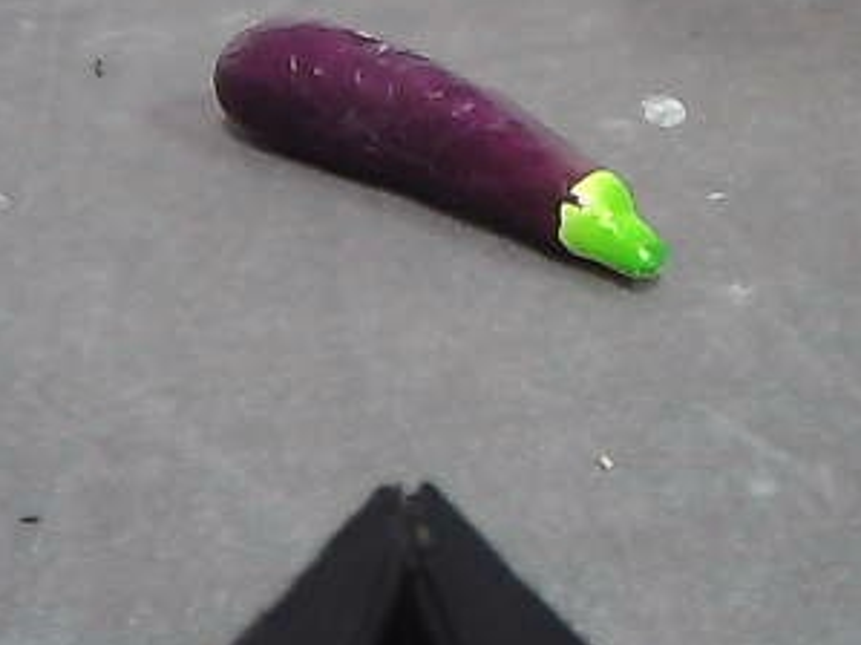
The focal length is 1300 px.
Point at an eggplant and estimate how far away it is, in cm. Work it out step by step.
Location: (427, 133)
Endpoints: (425, 203), (470, 81)
Size in pixels = √((470 − 425)² + (203 − 81)²) = 130 px
Real size ≈ 3.9 cm
Distance from the camera = focal length × real size ÷ size in pixels = 1300 × 3.9 ÷ 130 = 39.0 cm
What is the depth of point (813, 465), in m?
0.303
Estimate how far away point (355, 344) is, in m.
0.344
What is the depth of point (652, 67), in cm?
48.2
